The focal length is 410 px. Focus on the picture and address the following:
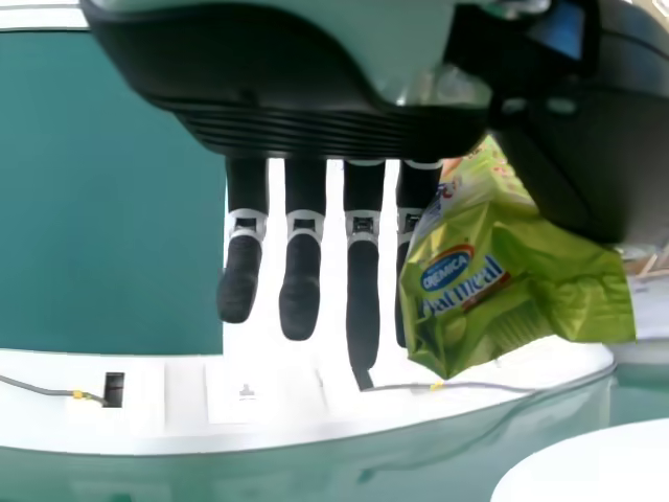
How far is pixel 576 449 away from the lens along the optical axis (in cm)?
26.1

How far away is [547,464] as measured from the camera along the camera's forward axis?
0.821 feet

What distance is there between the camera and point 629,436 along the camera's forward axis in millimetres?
258

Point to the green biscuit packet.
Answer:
(486, 283)
